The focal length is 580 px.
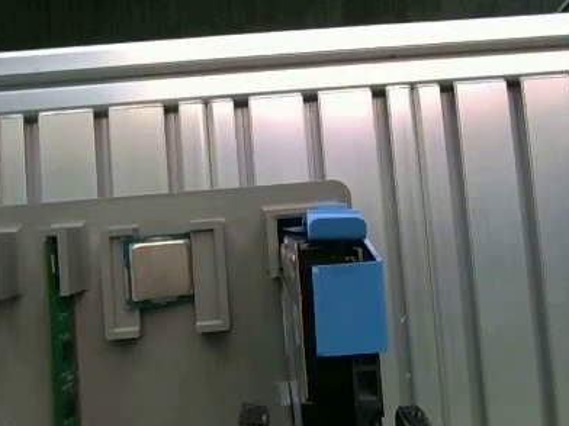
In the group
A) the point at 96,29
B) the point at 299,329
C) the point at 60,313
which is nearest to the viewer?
the point at 299,329

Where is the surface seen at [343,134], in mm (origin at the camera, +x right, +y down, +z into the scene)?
(34, -45, 324)

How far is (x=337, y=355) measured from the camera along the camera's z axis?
165 millimetres

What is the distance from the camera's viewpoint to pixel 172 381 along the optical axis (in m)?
0.313

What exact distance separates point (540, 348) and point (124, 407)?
23.2 cm

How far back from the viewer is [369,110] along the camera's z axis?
1.067ft

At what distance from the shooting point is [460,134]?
32.5 centimetres

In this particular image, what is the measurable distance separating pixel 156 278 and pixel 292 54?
0.145 metres

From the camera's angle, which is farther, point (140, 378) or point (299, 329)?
point (140, 378)

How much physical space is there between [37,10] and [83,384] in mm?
1013

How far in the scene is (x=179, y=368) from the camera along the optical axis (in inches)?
12.32

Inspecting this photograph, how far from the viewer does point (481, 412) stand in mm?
324

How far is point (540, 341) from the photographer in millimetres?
326

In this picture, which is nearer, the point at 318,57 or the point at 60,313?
the point at 60,313

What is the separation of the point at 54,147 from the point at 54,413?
0.460ft

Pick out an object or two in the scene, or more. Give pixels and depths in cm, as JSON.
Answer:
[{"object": "upright disk", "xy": [343, 305], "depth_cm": 16.5}, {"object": "seated processor", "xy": [160, 268], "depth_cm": 30.4}, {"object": "grey fixture plate", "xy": [193, 406], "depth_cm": 31.3}]

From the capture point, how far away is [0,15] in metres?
1.112

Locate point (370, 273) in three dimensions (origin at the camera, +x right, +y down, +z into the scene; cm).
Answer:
(2.5, 1.7, 16.6)
